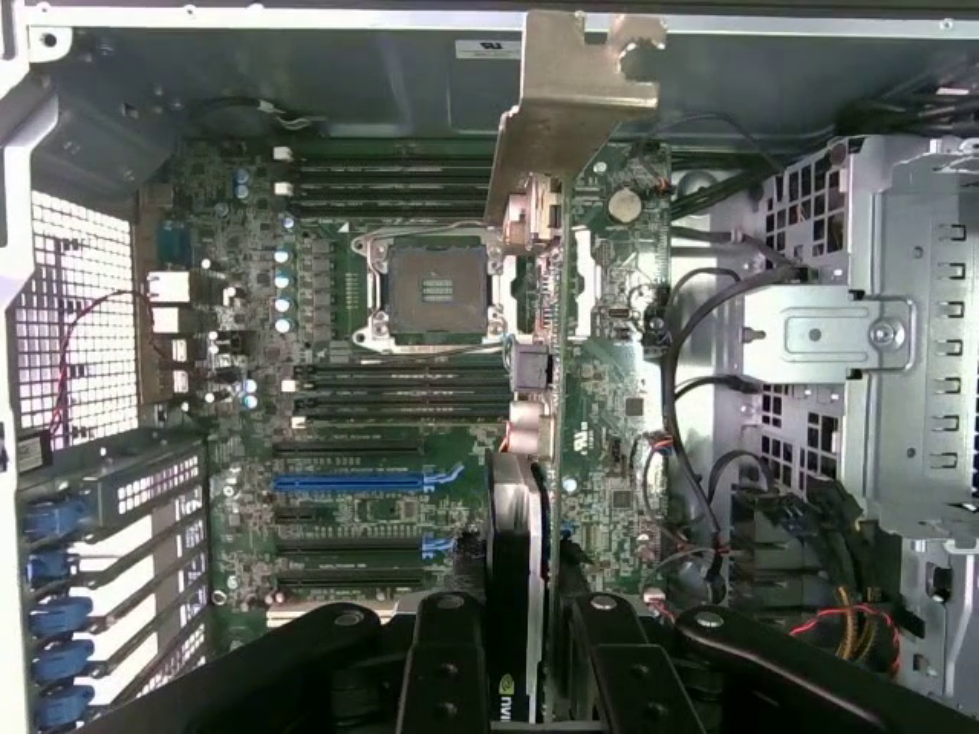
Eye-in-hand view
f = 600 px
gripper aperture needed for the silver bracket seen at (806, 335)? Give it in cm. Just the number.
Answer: 4.8
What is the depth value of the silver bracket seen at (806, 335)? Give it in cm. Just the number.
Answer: 29.5
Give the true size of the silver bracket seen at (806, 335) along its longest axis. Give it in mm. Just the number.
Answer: 87
